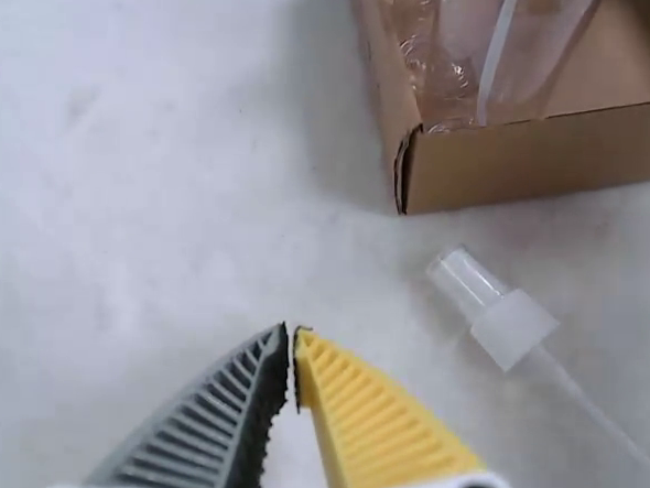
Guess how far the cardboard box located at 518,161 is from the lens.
16.6 centimeters
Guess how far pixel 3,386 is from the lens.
17.5 centimeters
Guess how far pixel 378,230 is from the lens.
19.3 centimeters
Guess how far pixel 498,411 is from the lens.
16.0 centimeters
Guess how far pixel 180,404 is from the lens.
9.8 centimeters
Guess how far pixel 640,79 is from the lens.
21.4 centimeters
